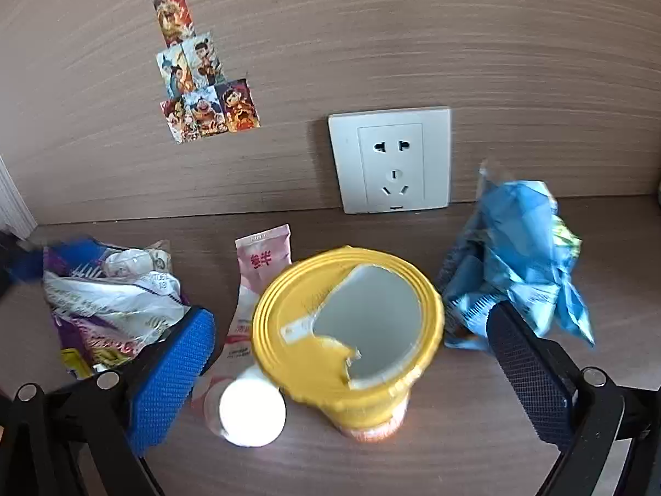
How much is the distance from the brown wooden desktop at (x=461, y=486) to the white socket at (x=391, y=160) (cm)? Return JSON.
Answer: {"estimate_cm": 20.9}
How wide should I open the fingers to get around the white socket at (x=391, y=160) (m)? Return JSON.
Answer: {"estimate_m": 0.085}
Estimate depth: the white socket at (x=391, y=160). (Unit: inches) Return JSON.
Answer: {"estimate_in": 9.5}
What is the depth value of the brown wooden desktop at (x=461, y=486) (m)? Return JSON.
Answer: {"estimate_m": 0.109}
